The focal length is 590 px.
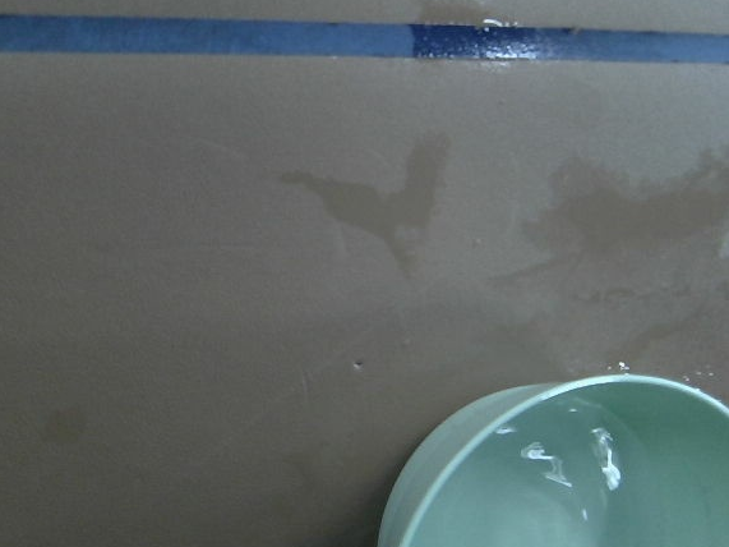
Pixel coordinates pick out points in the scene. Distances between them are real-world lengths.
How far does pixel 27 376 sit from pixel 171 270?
46mm

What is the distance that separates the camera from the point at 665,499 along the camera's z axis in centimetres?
19.0

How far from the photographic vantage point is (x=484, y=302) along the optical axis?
0.185 metres

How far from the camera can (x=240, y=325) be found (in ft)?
0.557

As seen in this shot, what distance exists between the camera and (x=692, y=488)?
0.186m

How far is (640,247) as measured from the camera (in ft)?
0.649

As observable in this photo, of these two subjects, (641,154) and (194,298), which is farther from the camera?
(641,154)

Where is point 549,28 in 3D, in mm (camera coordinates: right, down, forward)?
(59, -78, 190)

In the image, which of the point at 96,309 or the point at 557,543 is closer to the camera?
the point at 96,309

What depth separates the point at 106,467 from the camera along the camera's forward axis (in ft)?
0.530

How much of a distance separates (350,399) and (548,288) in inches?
2.85

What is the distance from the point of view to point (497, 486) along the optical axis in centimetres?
18.5

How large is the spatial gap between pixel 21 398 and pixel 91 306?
0.099 ft

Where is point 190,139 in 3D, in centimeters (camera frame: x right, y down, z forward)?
(-4.9, -3.7, 16.7)

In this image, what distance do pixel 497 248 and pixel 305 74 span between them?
0.078 metres

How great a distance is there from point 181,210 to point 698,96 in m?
0.173

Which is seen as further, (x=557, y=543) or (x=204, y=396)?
(x=557, y=543)

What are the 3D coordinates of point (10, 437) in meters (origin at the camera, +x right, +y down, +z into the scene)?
(-0.094, 0.044, 0.156)

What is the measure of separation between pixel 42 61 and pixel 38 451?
4.09 inches

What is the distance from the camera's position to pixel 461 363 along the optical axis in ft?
0.604

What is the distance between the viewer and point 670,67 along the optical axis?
0.654ft
